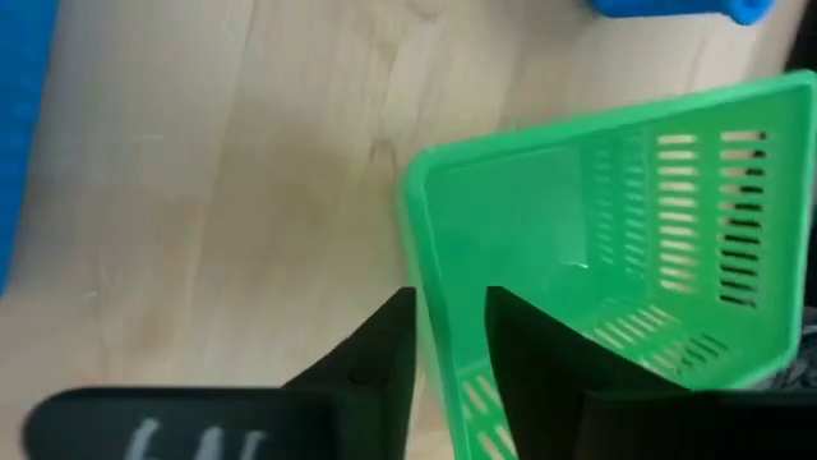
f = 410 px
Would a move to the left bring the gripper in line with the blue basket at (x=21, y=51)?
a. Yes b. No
a.
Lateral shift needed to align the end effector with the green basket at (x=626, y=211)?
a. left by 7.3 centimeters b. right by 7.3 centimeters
b.
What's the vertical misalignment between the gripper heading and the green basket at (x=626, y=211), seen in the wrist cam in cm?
Up by 0.7 centimeters
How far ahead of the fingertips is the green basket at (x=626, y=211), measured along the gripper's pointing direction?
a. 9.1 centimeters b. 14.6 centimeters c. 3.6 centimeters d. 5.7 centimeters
d.
